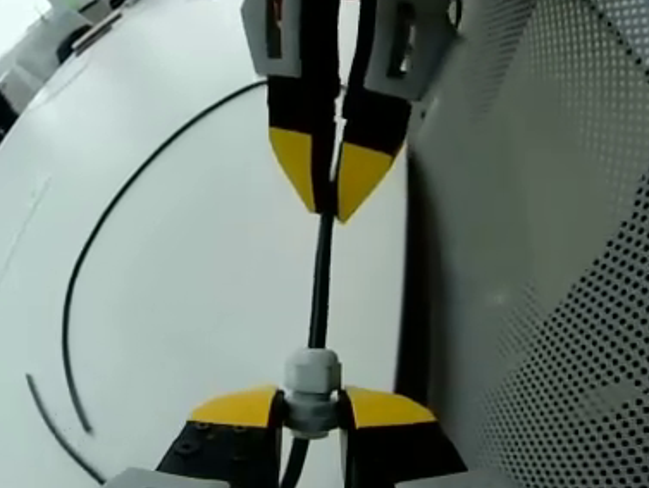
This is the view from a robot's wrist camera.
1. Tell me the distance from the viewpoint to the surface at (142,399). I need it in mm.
245mm
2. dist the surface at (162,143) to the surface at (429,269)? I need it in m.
0.34m
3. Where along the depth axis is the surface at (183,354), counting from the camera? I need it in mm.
257mm
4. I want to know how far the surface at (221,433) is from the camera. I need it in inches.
3in
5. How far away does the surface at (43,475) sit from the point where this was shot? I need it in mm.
223mm
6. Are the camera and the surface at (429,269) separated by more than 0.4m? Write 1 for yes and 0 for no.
0
